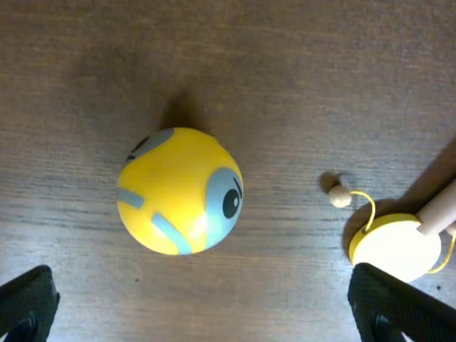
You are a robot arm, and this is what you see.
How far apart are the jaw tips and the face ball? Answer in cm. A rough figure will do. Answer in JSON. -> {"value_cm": 4}
